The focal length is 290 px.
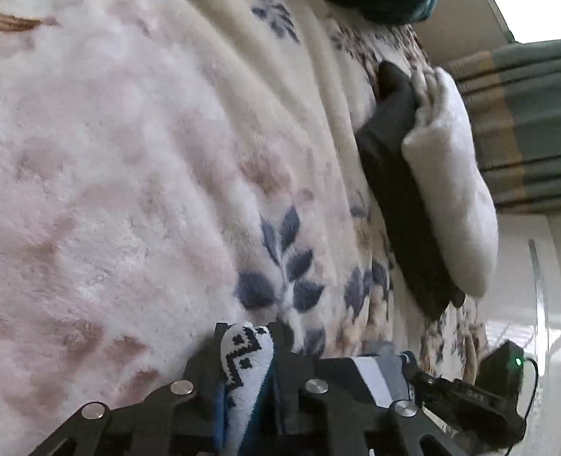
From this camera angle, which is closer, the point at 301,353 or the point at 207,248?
the point at 207,248

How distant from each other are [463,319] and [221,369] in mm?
700

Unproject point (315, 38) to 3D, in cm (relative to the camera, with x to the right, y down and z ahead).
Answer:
(3.6, -17.5, 22.4)

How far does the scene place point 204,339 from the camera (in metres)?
0.107

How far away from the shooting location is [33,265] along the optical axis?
0.209 feet

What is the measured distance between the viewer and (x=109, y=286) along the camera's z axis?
0.082m

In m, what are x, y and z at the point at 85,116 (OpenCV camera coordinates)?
(-0.069, -0.043, 0.082)

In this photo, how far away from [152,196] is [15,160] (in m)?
0.054

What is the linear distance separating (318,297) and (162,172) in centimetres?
11.7

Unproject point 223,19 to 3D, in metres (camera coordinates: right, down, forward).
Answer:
(-0.030, -0.129, 0.141)

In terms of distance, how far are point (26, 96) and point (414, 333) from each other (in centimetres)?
41.2

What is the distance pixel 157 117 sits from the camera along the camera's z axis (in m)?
0.106

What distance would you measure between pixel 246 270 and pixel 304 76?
156 mm

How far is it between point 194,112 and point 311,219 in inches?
3.68

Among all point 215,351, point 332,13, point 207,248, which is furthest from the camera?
point 332,13

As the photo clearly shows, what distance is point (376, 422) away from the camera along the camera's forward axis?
0.065 meters

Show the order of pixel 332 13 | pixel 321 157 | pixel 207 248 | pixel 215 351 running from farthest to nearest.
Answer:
pixel 332 13 → pixel 321 157 → pixel 207 248 → pixel 215 351

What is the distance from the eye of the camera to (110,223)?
0.086 meters

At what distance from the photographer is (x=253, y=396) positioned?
8.0 centimetres

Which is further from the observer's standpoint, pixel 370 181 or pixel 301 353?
pixel 370 181

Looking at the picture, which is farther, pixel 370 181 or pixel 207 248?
pixel 370 181

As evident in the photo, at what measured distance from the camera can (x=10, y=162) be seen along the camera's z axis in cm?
6.0

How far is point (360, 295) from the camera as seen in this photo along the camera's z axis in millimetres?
217
